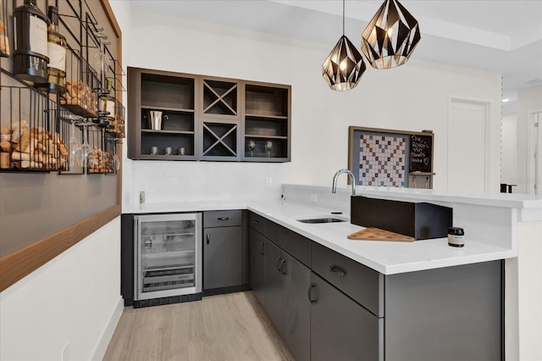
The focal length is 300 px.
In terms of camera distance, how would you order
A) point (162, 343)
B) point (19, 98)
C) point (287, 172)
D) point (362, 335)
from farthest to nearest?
point (287, 172) > point (162, 343) > point (362, 335) > point (19, 98)

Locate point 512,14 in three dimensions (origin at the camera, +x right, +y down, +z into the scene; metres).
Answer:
(2.97, -2.03, 3.65)

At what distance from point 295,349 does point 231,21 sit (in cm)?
337

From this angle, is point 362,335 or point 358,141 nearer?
point 362,335

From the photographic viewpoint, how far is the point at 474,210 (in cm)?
148

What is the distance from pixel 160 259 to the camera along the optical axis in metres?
2.86

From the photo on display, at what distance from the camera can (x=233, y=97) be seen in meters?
3.44

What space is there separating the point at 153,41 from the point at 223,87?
0.88 metres

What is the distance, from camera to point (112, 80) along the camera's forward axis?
2.17 metres

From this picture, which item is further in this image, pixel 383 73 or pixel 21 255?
pixel 383 73

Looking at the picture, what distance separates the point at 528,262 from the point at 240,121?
2709 mm

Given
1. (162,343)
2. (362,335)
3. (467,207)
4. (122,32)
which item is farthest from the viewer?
(122,32)

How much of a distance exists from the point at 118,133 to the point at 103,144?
0.13 meters

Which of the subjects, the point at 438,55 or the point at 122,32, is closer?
the point at 122,32

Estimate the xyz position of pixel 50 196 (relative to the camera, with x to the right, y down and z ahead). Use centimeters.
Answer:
(-89, 6, 120)

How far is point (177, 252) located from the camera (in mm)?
2885

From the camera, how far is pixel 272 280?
2.32 metres

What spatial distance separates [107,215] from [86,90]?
101 cm

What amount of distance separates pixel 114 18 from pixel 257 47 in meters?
1.80

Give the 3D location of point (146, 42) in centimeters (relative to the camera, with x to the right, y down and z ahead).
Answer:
(-137, -151, 326)

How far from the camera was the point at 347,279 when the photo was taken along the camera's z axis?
4.33 ft

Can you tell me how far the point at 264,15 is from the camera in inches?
130

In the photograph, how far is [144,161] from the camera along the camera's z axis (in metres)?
3.28
